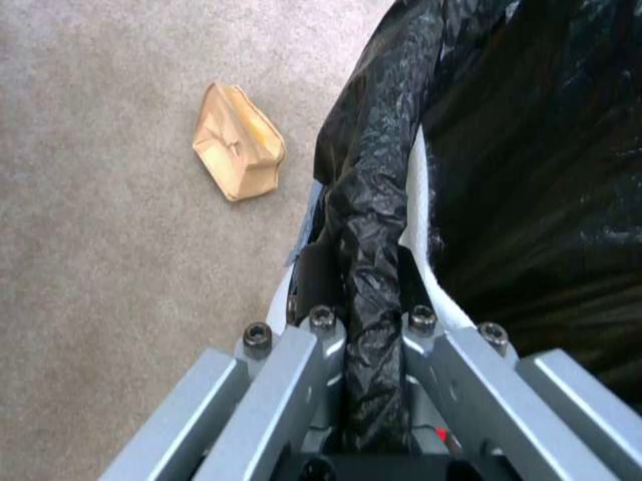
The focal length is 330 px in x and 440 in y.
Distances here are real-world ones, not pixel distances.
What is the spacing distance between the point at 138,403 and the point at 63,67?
16.78 inches

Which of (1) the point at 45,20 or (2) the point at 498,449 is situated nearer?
(2) the point at 498,449

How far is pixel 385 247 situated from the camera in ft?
0.333

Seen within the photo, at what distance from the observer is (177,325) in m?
0.452

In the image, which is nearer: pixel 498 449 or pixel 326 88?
pixel 498 449

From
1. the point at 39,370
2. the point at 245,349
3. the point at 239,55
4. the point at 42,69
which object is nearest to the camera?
the point at 245,349

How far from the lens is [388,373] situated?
0.089 meters

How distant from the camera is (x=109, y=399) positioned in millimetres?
390

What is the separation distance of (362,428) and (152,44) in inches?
27.55

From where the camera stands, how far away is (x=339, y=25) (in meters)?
0.915

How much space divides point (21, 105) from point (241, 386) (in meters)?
0.600

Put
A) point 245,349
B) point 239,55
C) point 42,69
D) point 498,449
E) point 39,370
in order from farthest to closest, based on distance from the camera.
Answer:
1. point 239,55
2. point 42,69
3. point 39,370
4. point 245,349
5. point 498,449

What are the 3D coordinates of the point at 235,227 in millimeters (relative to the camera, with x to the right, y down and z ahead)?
(-141, -14, 547)

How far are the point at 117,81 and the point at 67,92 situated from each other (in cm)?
7.3

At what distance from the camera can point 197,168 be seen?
55.8cm

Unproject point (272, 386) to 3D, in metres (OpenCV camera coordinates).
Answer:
(-0.011, 0.025, 0.073)

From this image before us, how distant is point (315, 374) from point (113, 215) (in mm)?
489

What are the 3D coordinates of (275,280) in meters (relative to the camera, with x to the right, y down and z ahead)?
(-0.073, 0.051, 0.539)

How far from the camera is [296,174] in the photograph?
0.643 m

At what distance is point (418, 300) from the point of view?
104mm

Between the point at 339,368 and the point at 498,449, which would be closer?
the point at 498,449

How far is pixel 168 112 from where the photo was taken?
57.7cm
